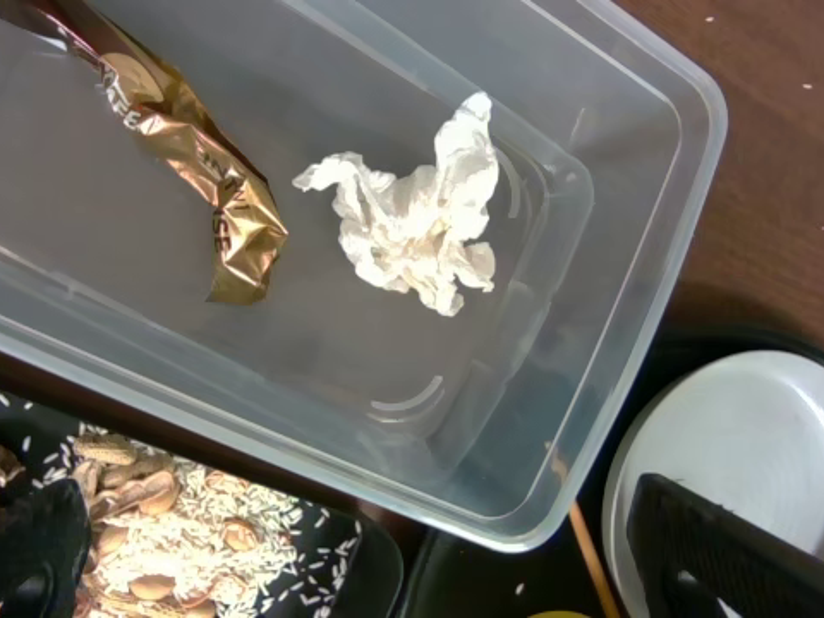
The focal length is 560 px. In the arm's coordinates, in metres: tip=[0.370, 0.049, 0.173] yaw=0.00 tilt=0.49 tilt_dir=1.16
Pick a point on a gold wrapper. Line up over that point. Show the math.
Gold wrapper: pixel (158, 105)
Spot straight below the gripper: (282, 375)
Gap right in the picture ≈ -0.054 m
Gap up in the picture ≈ 0.116 m
Picture right, in the arm's axes = (cos(yaw), sin(yaw)) = (cos(0.00), sin(0.00)) = (1.000, 0.000)
Picture up, in the arm's axes = (-sin(yaw), cos(yaw)) = (0.000, 1.000)
Move = gap right * picture right + gap up * picture up = -0.054 * (1.000, 0.000) + 0.116 * (0.000, 1.000) = (-0.054, 0.116) m
New position = tip + move = (0.370, 0.049) + (-0.054, 0.116) = (0.316, 0.165) m
Distance to move = sqrt((-0.054)^2 + 0.116^2) = 0.128 m
Already lined up (within 0.02 m)? 0.128 >= 0.02, so no
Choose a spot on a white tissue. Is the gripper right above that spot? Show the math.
White tissue: pixel (414, 215)
Spot straight below the gripper: (282, 375)
Gap right in the picture ≈ 0.052 m
Gap up in the picture ≈ 0.074 m
Picture right, in the arm's axes = (cos(yaw), sin(yaw)) = (cos(0.00), sin(0.00)) = (1.000, 0.000)
Picture up, in the arm's axes = (-sin(yaw), cos(yaw)) = (0.000, 1.000)
Move = gap right * picture right + gap up * picture up = 0.052 * (1.000, 0.000) + 0.074 * (0.000, 1.000) = (0.052, 0.074) m
New position = tip + move = (0.370, 0.049) + (0.052, 0.074) = (0.422, 0.123) m
Distance to move = sqrt(0.052^2 + 0.074^2) = 0.090 m
Lined up (within 0.02 m)? 0.090 >= 0.02, so no
